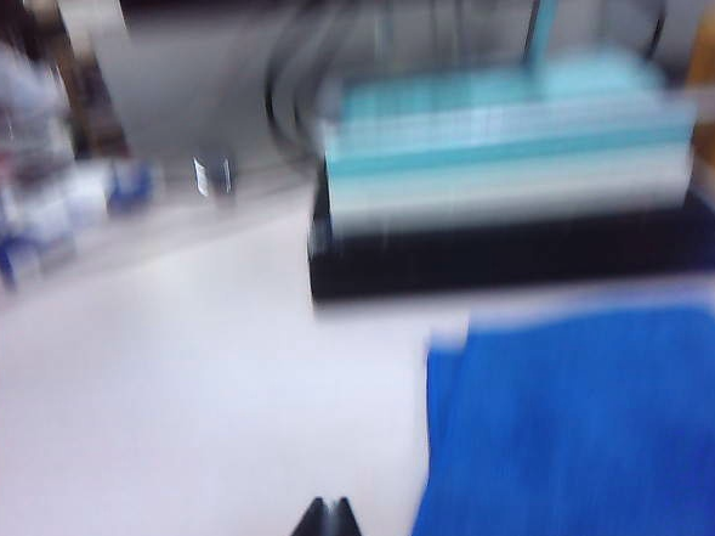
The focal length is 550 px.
Along the line the hand is pointing, how far ahead of the fingertips does the bright blue rag @ (593, 444) lie (metres)? Answer: The approach-axis offset between the TCP and the bright blue rag @ (593, 444) is 0.126m.
Is the bright blue rag @ (593, 444) sitting left or right of the fingertips? Answer: Compared with the jaws, the bright blue rag @ (593, 444) is off to the right.
